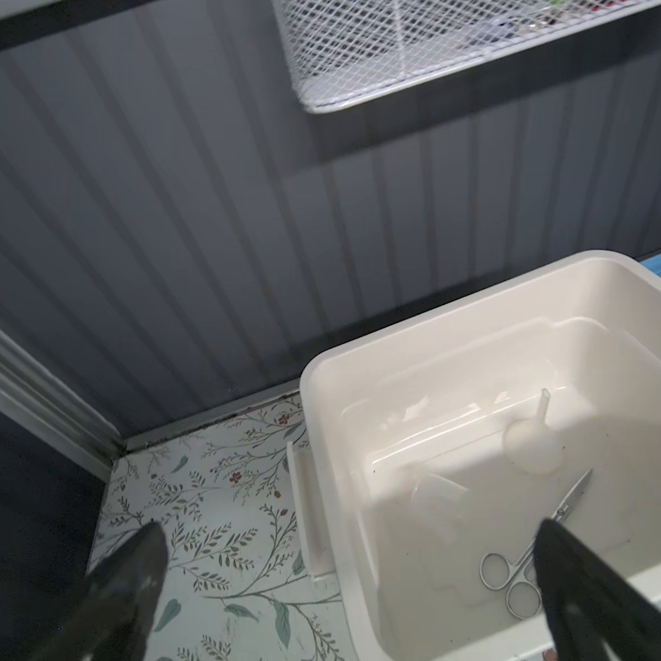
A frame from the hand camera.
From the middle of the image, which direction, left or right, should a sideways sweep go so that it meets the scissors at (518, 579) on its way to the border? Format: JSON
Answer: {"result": "right"}
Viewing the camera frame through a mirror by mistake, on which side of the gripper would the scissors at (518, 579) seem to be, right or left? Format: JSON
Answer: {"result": "left"}
